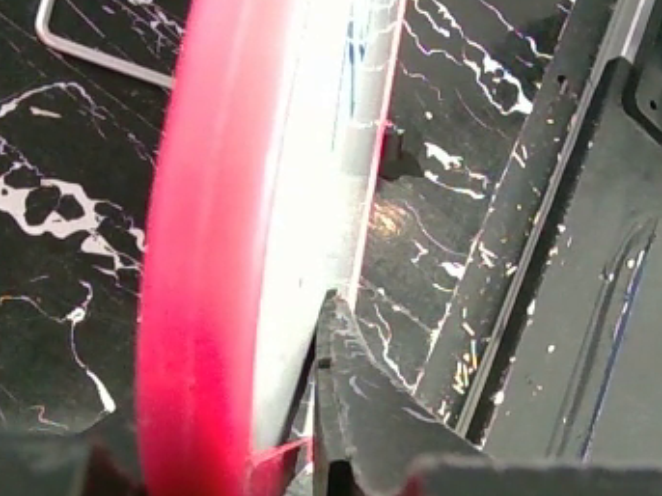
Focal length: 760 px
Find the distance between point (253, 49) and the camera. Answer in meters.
0.063 m.

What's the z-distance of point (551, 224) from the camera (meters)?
0.411 m.

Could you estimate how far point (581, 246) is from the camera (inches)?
16.3 in.

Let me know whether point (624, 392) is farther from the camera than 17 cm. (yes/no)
Yes.

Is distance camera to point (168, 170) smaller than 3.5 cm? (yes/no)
No.

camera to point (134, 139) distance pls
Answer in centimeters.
29.5 cm.

